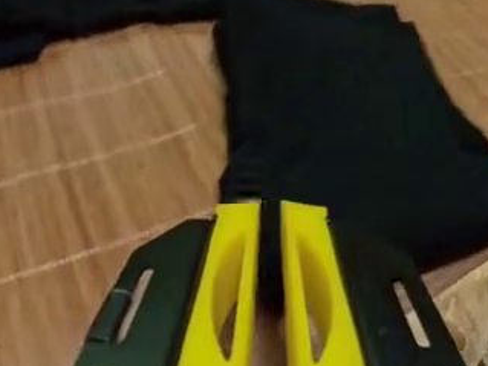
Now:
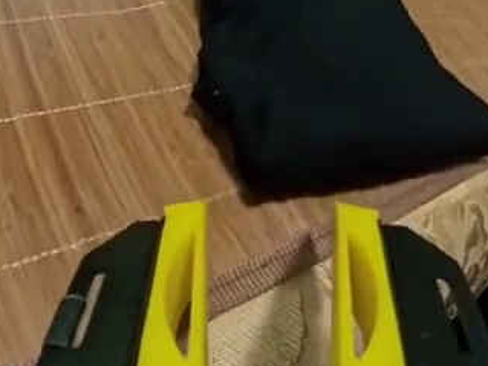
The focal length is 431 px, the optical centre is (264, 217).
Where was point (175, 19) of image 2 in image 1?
[203, 142]
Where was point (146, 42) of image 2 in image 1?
[178, 169]
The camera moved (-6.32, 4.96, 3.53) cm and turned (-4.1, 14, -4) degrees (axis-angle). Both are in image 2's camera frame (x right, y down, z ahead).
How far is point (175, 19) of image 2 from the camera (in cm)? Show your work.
In image 1: (203, 142)
Lens distortion: too large to triangulate
Depth by eye ≈ 29.5 cm
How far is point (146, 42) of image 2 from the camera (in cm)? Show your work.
In image 1: (178, 169)
Lens distortion: too large to triangulate
Depth by eye ≈ 27.2 cm
